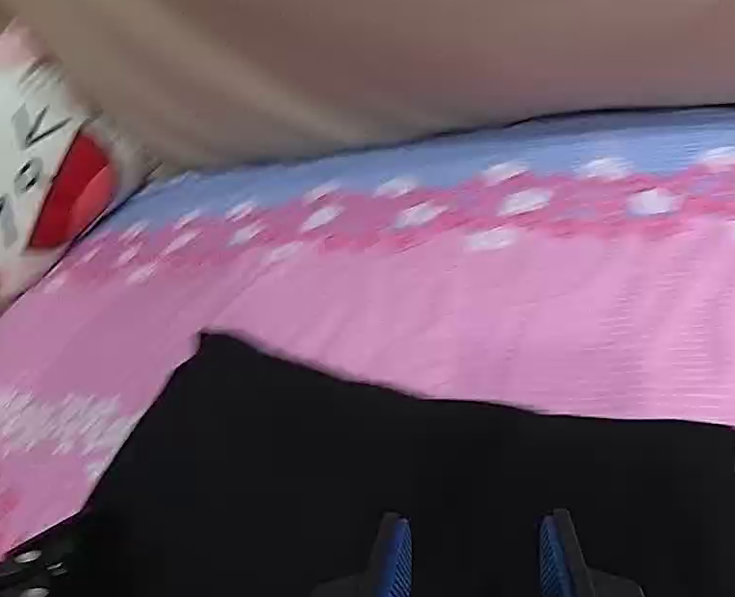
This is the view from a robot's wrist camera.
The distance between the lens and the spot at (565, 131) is 53.8 cm.
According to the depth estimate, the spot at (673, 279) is 33.0 cm from the camera.
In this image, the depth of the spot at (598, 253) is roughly 37.8 cm.
